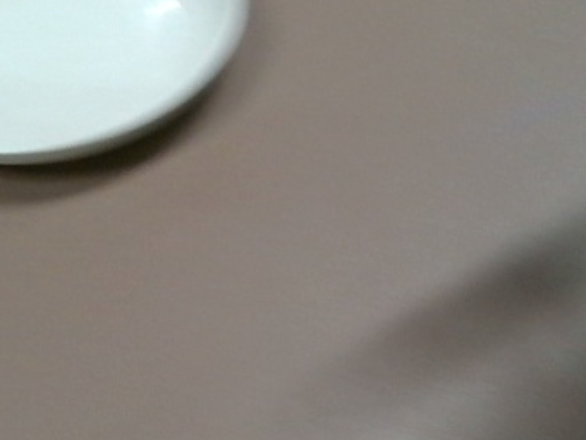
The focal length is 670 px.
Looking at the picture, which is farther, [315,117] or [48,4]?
[48,4]

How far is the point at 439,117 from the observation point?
336 mm

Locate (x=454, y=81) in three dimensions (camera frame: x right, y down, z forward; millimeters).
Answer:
(81, -69, 352)

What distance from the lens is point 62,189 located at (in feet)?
0.98

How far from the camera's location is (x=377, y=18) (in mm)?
380

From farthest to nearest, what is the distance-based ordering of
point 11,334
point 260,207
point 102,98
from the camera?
1. point 102,98
2. point 260,207
3. point 11,334

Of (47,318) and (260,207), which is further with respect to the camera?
(260,207)

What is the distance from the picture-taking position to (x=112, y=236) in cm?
28.5

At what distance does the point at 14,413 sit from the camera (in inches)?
9.24

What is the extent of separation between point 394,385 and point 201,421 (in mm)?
74

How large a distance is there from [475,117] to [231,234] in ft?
0.45

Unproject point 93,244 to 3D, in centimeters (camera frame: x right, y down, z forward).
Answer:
(-8.5, 1.1, 28.2)

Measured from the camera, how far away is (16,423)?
0.761 feet

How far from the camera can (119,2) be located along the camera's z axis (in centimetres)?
37.0

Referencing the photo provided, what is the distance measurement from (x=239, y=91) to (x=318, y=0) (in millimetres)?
84

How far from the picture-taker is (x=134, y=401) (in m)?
0.24

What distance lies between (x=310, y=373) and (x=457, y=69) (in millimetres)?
189

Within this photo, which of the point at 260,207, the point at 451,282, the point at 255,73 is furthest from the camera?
the point at 255,73

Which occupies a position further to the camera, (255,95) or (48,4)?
(48,4)

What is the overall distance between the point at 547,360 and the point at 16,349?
0.21m

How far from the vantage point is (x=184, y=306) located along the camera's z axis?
0.27 metres

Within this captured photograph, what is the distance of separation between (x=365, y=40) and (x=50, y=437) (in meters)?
0.26

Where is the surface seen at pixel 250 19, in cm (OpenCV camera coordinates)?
(-2.4, -10.8, 37.6)
